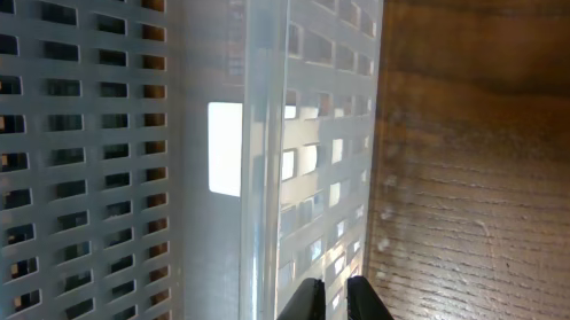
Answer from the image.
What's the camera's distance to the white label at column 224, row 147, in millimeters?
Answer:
179 mm.
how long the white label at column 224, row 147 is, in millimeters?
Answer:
45 mm.
